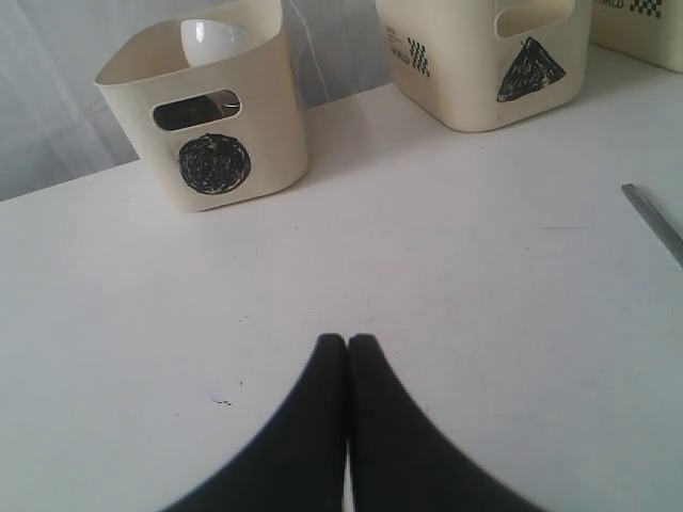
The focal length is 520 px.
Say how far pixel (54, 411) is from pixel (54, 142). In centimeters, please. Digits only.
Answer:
49
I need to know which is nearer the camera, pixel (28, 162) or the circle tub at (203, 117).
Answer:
circle tub at (203, 117)
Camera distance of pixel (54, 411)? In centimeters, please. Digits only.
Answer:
34
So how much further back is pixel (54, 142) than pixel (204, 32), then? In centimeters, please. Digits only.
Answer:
20
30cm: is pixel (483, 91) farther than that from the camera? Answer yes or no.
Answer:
yes
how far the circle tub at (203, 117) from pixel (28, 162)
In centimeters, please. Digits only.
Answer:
39
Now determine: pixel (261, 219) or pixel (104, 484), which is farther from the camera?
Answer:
pixel (261, 219)
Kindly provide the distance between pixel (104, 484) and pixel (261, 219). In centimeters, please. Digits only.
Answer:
26
